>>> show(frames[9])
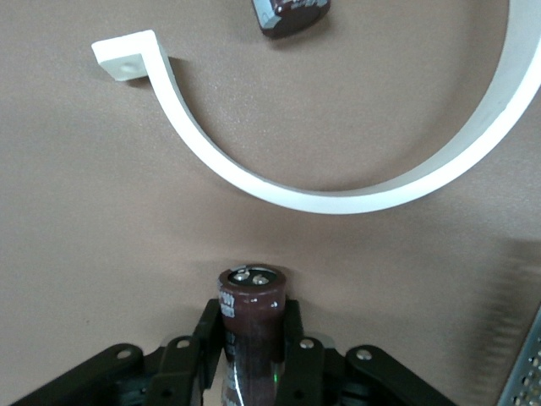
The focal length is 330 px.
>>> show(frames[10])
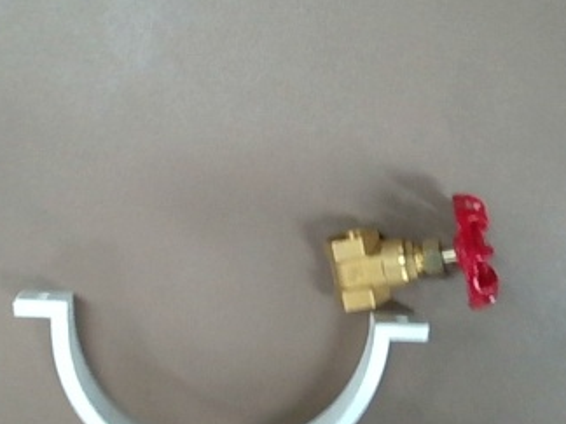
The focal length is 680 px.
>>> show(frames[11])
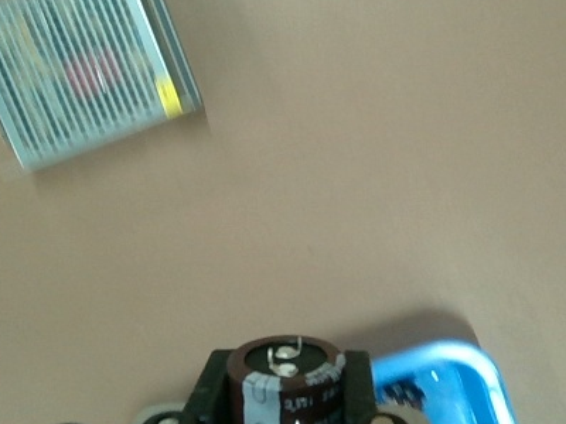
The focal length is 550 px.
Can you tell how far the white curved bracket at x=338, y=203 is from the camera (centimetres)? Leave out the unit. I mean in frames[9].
13.1
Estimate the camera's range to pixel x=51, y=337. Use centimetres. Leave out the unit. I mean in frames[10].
33.7
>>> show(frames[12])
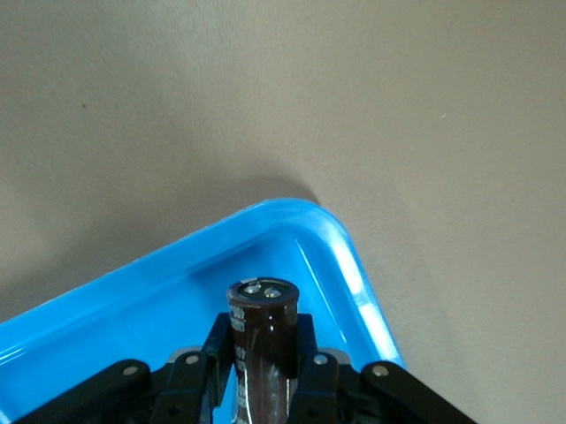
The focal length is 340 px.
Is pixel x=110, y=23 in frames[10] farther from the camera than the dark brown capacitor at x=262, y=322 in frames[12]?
yes
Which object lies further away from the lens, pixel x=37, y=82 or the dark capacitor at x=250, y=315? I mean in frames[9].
pixel x=37, y=82
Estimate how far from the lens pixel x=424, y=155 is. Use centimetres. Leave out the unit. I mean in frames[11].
36.6
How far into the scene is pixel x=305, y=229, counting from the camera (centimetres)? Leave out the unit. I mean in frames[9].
15.6
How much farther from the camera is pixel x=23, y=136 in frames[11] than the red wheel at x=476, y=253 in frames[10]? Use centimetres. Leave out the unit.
5.5
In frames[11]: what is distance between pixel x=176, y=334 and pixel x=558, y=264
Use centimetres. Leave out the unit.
27.5
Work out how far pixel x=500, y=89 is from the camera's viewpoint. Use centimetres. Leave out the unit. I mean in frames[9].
13.3
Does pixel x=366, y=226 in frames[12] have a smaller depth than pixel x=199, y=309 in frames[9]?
no
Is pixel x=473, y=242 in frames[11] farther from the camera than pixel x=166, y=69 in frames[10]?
yes
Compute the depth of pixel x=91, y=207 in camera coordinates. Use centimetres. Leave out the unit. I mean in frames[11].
39.0
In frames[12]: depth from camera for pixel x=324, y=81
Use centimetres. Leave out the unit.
18.2
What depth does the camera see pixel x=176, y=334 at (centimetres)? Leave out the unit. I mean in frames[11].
40.3
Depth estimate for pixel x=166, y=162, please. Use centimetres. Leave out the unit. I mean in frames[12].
18.2
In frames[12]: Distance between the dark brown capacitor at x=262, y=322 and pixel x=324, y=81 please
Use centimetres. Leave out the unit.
12.8
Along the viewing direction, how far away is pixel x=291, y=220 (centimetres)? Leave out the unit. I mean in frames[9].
15.6
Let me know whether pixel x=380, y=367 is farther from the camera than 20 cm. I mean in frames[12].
no
